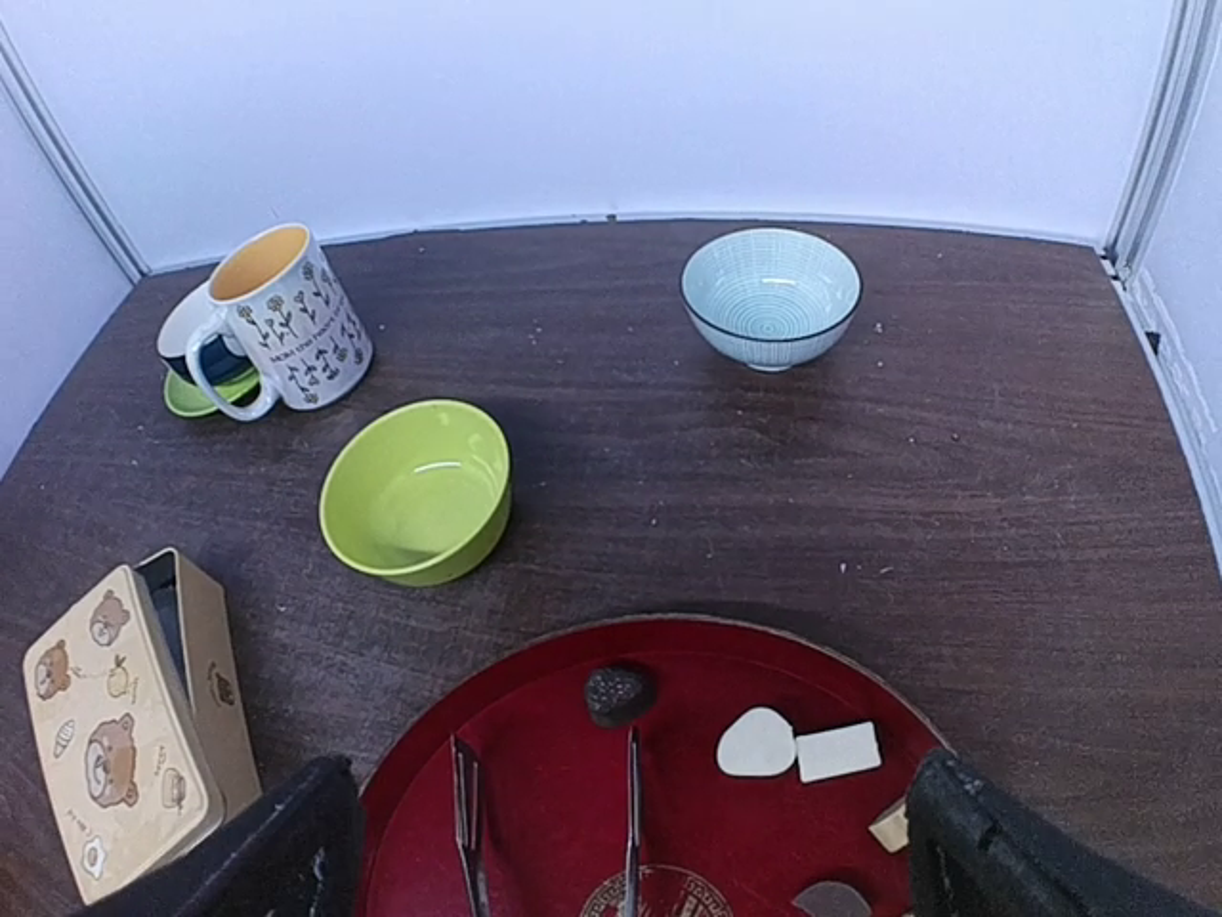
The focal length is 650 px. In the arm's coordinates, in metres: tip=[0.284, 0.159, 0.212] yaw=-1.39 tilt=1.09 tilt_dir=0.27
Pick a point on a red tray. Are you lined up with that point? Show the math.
Red tray: pixel (732, 845)
Where the gripper would land if lowered vertically: (705, 856)
Error right in the picture: about 0.012 m
Error up in the picture: about 0.005 m
Picture right, in the arm's axes = (cos(yaw), sin(yaw)) = (cos(-1.39), sin(-1.39)) = (0.180, -0.984)
Picture up, in the arm's axes = (-sin(yaw), cos(yaw)) = (0.984, 0.180)
Move = error right * picture right + error up * picture up = 0.012 * (0.180, -0.984) + 0.005 * (0.984, 0.180) = (0.007, -0.011) m
Target = tip + move = (0.284, 0.159) + (0.007, -0.011) = (0.291, 0.148) m
Length of the move = sqrt(0.007^2 + (-0.011)^2) = 0.013 m
Lined up (within 0.02 m)? 0.013 < 0.02, so yes
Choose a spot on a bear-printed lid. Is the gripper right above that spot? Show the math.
Bear-printed lid: pixel (134, 793)
Where the gripper would land if lowered vertically: (705, 856)
Error right in the picture: about -0.276 m
Error up in the picture: about -0.004 m
Picture right, in the arm's axes = (cos(yaw), sin(yaw)) = (cos(-1.39), sin(-1.39)) = (0.180, -0.984)
Picture up, in the arm's axes = (-sin(yaw), cos(yaw)) = (0.984, 0.180)
Move = error right * picture right + error up * picture up = -0.276 * (0.180, -0.984) + (-0.004) * (0.984, 0.180) = (-0.054, 0.271) m
Target = tip + move = (0.284, 0.159) + (-0.054, 0.271) = (0.230, 0.430) m
Length of the move = sqrt((-0.054)^2 + 0.271^2) = 0.276 m
Lined up (within 0.02 m)? 0.276 >= 0.02, so no
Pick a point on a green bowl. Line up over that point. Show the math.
Green bowl: pixel (413, 507)
Where the gripper would land if lowered vertically: (705, 856)
Error right in the picture: about -0.161 m
Error up in the picture: about 0.196 m
Picture right, in the arm's axes = (cos(yaw), sin(yaw)) = (cos(-1.39), sin(-1.39)) = (0.180, -0.984)
Picture up, in the arm's axes = (-sin(yaw), cos(yaw)) = (0.984, 0.180)
Move = error right * picture right + error up * picture up = -0.161 * (0.180, -0.984) + 0.196 * (0.984, 0.180) = (0.164, 0.194) m
Target = tip + move = (0.284, 0.159) + (0.164, 0.194) = (0.448, 0.353) m
Length of the move = sqrt(0.164^2 + 0.194^2) = 0.254 m
Already lined up (within 0.02 m)? 0.254 >= 0.02, so no
